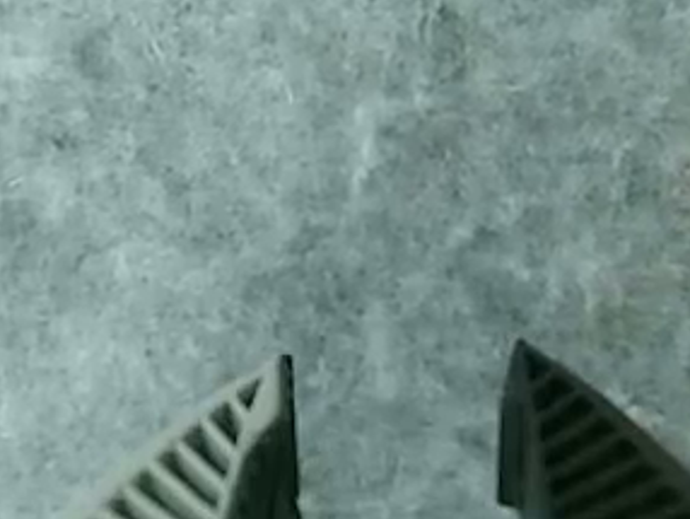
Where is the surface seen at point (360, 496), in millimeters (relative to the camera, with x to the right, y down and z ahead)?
(2, 33, 152)

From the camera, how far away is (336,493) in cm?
15.2

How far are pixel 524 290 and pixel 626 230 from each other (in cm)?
1.7

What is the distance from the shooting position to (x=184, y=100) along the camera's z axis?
157 millimetres

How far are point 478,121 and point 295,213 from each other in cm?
3.0

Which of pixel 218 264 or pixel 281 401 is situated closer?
pixel 281 401

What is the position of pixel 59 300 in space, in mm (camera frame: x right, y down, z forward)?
(-40, 6, 154)

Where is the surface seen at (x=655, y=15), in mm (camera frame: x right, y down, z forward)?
(46, -36, 159)

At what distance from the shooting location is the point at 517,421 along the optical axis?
4.89 inches

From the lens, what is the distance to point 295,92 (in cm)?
15.8

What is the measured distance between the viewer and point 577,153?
0.516 ft

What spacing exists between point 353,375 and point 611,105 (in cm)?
5.4

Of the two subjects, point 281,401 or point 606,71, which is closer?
point 281,401

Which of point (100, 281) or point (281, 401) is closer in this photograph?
point (281, 401)

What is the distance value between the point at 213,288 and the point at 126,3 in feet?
0.141

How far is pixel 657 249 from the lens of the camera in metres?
0.156

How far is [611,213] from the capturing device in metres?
0.156

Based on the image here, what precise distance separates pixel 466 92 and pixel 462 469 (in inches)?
2.11

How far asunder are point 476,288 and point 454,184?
0.050ft

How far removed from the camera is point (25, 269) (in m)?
0.155

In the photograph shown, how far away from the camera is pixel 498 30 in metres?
0.159
